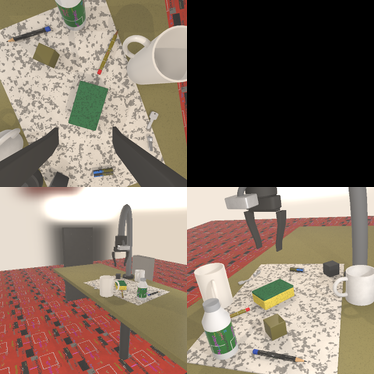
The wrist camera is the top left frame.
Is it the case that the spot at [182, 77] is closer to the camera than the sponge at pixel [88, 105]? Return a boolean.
true
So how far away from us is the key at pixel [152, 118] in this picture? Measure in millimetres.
257
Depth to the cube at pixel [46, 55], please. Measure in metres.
0.215
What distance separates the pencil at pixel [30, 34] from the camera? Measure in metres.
0.239
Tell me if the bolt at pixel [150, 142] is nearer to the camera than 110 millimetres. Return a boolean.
false
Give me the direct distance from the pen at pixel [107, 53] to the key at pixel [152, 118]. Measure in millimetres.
198
